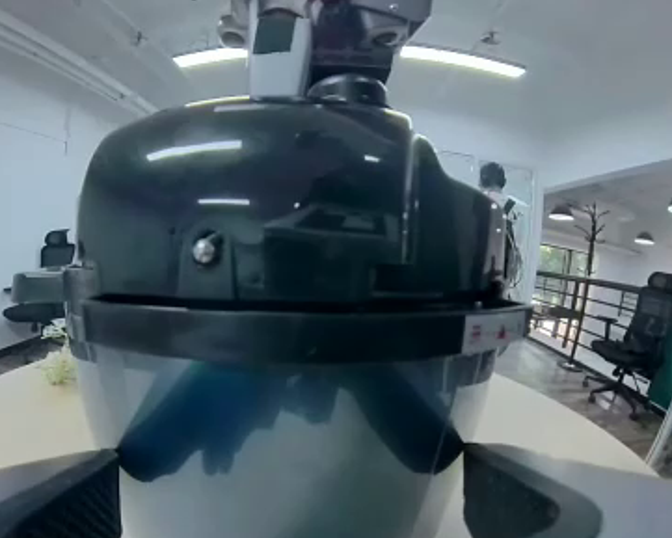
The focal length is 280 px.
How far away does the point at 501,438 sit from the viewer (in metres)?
0.29

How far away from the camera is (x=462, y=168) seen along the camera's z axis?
381.3cm

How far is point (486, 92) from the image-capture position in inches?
143.91

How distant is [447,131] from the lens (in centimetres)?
376.8

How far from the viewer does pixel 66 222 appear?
2.35 meters

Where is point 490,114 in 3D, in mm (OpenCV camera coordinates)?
(2223, -2266, 3709)

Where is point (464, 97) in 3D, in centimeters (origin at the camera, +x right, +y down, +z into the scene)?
(183.7, -246.9, 369.1)

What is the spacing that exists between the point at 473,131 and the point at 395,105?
1144 mm

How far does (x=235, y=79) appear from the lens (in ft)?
11.87

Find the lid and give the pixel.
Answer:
(293, 203)

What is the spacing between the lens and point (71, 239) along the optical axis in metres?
2.44

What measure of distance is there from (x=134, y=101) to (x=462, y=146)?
4.28 m

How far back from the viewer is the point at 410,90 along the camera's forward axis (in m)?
3.70
